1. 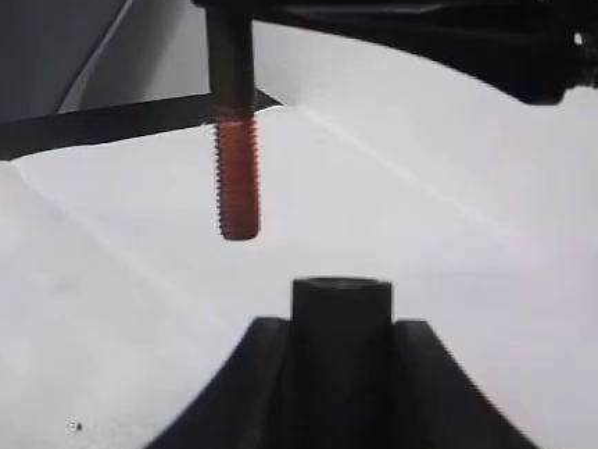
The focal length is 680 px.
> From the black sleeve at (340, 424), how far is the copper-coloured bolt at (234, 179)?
About 55 mm
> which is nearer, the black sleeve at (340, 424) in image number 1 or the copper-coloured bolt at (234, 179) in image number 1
The black sleeve
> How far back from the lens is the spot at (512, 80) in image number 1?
About 123 mm
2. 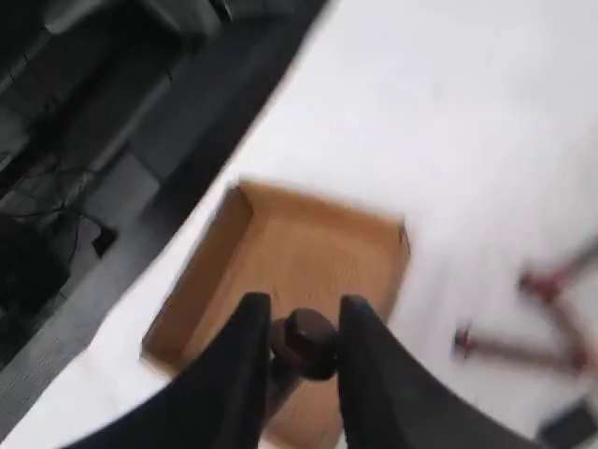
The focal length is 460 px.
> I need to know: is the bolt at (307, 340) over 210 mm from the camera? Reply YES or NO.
NO
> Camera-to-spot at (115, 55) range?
About 1996 mm
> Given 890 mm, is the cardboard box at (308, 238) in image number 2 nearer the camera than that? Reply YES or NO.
YES
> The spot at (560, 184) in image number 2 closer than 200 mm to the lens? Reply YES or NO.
NO
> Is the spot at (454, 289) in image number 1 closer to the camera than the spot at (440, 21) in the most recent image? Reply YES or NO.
NO
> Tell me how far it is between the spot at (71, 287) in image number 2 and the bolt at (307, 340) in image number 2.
About 1567 mm
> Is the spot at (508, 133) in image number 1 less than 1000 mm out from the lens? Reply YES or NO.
YES
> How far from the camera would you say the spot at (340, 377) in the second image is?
About 110 mm
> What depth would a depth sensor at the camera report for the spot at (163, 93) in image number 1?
About 1017 mm
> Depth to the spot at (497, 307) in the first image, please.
About 616 mm
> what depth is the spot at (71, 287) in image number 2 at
About 1479 mm
